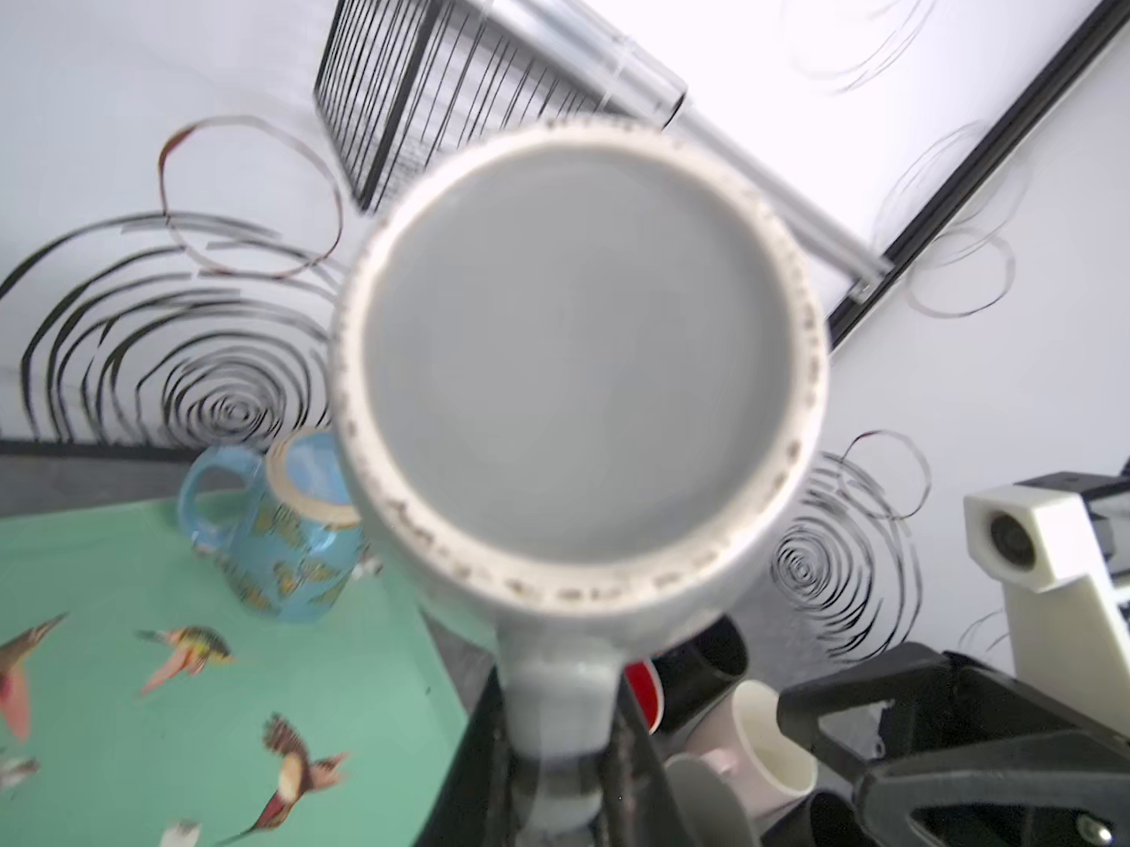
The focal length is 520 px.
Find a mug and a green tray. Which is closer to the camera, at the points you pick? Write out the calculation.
Mug: pixel (286, 554), depth ≈ 34.7 cm
Green tray: pixel (162, 758), depth ≈ 29.8 cm
Depths: 29.8 < 34.7
Closer: green tray
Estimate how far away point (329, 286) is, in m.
0.459
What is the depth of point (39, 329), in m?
0.380
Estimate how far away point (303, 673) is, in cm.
36.8
